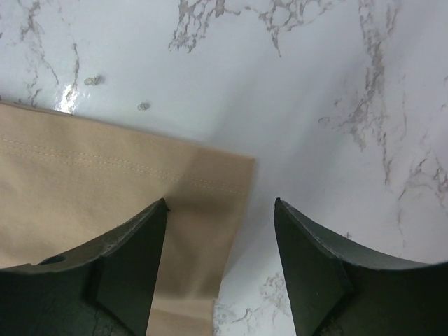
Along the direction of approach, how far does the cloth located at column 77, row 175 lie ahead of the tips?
0.011 metres
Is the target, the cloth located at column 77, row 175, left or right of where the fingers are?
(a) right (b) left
b
